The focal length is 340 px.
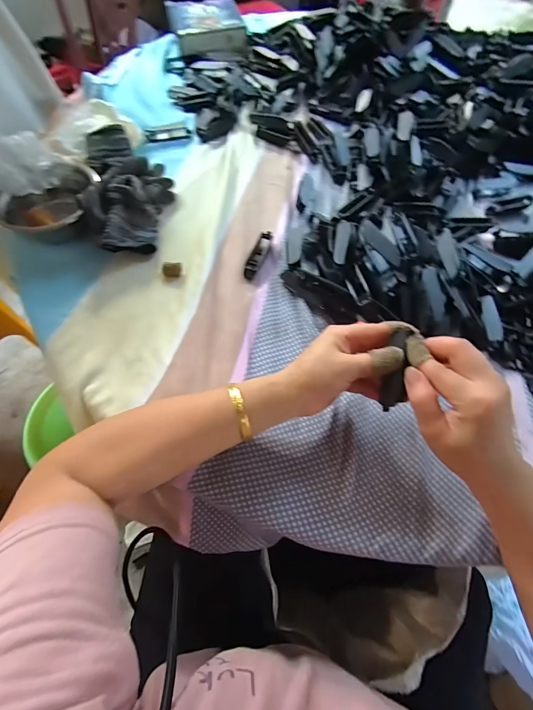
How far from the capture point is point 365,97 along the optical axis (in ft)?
1.99

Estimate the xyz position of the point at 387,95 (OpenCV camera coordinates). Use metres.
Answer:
(0.213, -0.458, 0.602)

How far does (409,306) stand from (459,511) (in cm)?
21.3

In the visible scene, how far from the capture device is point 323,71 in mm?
630

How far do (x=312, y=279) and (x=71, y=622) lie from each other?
0.35m

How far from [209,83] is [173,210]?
293mm

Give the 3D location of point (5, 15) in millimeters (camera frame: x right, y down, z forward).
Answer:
(-449, -585, 589)

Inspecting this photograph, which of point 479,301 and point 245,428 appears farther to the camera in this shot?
point 479,301

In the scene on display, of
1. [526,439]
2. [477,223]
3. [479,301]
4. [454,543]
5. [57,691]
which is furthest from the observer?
[477,223]

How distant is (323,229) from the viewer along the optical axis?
0.44 metres

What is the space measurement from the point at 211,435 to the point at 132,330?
0.18m

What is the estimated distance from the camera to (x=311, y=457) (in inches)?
13.24

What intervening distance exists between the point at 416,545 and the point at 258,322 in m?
0.27

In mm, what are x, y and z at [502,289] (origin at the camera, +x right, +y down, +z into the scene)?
(303, -85, 439)

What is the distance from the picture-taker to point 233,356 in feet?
1.25

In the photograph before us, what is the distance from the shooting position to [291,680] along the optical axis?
0.26 m

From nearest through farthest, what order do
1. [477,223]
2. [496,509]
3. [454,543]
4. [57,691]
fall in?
[57,691] → [496,509] → [454,543] → [477,223]

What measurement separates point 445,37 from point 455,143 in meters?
0.36

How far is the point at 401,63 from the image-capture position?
2.049ft

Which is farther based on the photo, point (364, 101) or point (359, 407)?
point (364, 101)

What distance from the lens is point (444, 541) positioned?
0.30m

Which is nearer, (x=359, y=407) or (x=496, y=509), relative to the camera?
(x=496, y=509)

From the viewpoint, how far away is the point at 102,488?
10.17 inches
